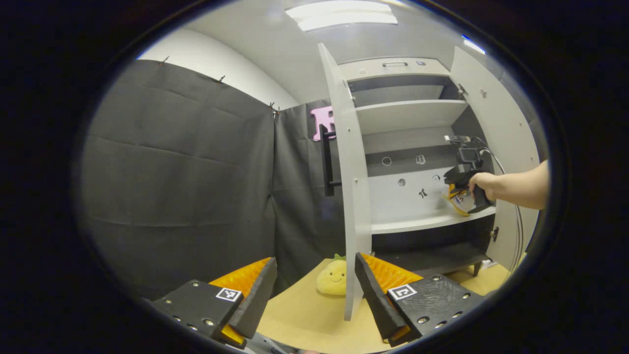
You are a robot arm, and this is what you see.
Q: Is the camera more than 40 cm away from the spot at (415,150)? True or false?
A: true
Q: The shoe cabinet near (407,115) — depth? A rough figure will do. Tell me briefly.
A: Somewhere near 53 cm.
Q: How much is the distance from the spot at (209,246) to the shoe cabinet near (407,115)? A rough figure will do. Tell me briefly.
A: About 126 cm.
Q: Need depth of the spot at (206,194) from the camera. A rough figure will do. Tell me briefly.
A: About 78 cm from the camera.
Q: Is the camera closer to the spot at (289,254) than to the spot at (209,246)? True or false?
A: false
